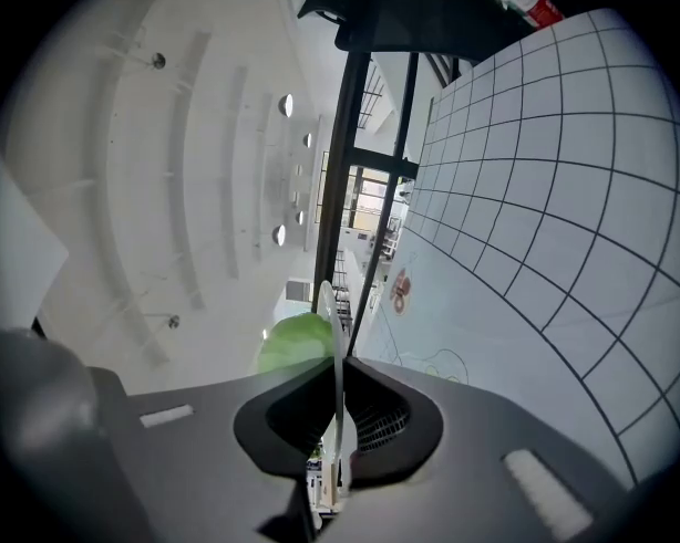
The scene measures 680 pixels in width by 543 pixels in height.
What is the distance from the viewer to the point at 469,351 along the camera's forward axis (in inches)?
8.12

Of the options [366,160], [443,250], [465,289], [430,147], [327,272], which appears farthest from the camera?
[327,272]

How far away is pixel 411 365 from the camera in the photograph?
0.353m

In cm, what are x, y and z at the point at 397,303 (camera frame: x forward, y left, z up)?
(49.1, -17.4, -9.8)

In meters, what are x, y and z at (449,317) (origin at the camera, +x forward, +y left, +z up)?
(0.268, -0.199, -0.085)

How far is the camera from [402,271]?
1.581 ft

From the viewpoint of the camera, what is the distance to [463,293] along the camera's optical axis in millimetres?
243

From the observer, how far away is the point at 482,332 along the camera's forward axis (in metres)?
0.190

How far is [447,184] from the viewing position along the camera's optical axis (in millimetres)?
302

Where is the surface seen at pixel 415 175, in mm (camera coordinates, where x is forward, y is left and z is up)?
(523, -271, 348)

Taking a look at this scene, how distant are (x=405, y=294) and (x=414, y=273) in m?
0.069

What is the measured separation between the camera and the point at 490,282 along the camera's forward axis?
0.193 metres

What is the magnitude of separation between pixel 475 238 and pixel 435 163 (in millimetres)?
250

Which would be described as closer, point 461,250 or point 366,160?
point 461,250

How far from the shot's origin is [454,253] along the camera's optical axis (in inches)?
10.90

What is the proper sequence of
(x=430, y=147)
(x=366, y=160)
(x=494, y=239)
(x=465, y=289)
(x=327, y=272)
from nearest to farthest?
(x=494, y=239) → (x=465, y=289) → (x=430, y=147) → (x=366, y=160) → (x=327, y=272)

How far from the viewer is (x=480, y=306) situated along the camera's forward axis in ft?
0.670

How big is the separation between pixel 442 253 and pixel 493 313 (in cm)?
16.5

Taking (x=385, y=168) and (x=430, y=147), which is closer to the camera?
(x=430, y=147)

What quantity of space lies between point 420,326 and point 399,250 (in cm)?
25.9

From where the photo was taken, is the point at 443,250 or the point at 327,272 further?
the point at 327,272

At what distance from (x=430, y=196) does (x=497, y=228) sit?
0.737 feet

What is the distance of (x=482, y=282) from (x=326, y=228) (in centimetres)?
50.6
